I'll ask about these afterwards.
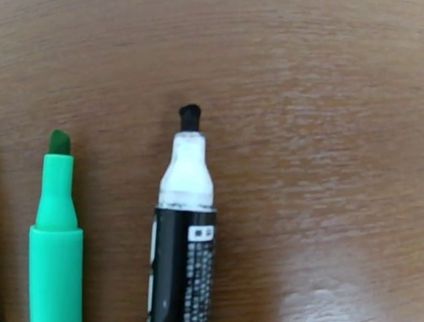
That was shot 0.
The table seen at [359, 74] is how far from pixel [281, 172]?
around 3.8 cm

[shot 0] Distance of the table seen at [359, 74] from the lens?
around 9.5 cm

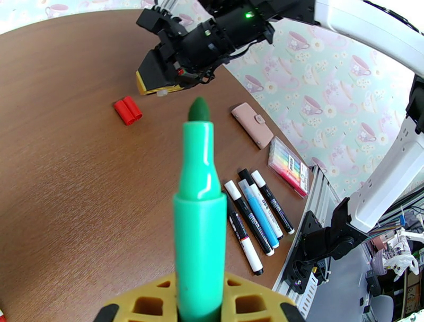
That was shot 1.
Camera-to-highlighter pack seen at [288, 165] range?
around 48.8 cm

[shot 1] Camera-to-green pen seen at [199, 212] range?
around 5.0 cm

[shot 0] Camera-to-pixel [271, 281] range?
around 9.1 cm

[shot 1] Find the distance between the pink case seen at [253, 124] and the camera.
around 47.5 cm

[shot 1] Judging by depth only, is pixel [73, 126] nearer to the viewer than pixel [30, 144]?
no

